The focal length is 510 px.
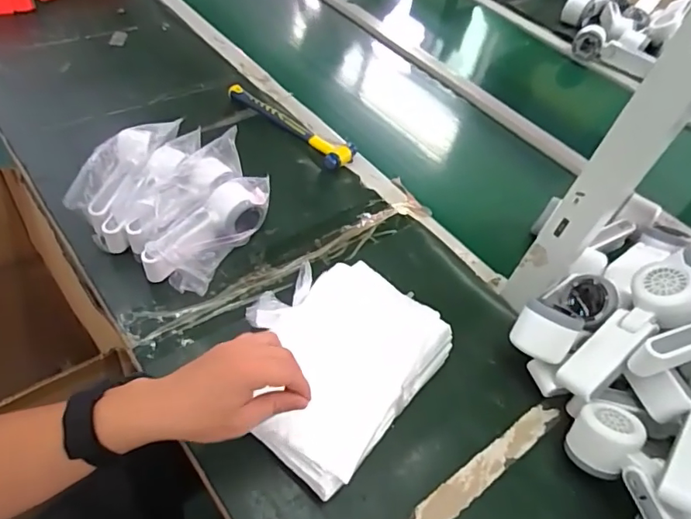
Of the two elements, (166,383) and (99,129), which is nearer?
(166,383)

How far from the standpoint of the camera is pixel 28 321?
1.03m

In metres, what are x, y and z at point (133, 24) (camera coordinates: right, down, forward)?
(-0.414, -0.455, 0.980)

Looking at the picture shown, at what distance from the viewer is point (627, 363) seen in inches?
20.23

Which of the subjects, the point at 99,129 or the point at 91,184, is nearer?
the point at 91,184

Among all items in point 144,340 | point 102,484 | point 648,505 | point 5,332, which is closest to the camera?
point 648,505

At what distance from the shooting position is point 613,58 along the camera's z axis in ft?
3.77

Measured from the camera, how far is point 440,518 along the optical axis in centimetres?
47.0

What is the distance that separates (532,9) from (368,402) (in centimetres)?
127.6

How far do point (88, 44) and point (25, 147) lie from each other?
0.30 meters

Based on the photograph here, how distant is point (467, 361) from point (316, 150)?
39.2 cm

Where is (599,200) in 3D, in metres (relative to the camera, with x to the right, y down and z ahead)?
(0.248, -0.057, 0.526)

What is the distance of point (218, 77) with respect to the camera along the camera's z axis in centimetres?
89.3

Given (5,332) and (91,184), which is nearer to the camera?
(91,184)

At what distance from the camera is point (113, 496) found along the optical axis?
653 millimetres

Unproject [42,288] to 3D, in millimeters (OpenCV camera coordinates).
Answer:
(-642, 61, 1023)

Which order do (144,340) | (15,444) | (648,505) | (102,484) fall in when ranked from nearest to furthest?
1. (15,444)
2. (648,505)
3. (144,340)
4. (102,484)

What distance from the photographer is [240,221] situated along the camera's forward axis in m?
0.63

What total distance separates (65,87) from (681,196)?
126.0 cm

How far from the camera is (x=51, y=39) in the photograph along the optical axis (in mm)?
896

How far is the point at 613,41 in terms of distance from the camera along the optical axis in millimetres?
1131

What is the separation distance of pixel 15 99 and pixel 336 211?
53.6 centimetres

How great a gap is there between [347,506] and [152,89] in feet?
2.34
